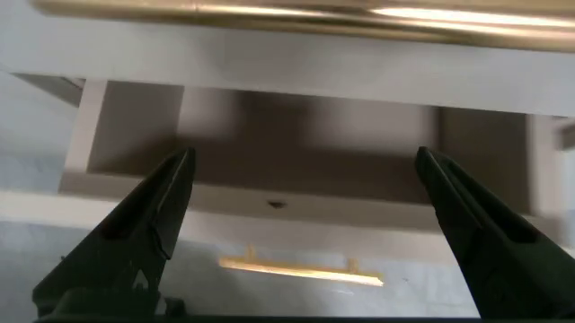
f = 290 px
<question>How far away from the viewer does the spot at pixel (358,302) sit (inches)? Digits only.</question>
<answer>25.0</answer>
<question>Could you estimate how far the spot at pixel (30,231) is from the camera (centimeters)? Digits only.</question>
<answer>71.0</answer>
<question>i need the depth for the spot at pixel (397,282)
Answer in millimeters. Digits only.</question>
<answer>642</answer>
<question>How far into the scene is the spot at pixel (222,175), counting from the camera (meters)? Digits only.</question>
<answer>0.396</answer>
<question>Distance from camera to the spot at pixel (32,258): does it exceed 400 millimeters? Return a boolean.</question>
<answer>true</answer>
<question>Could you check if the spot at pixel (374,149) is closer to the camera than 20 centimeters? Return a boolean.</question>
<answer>false</answer>
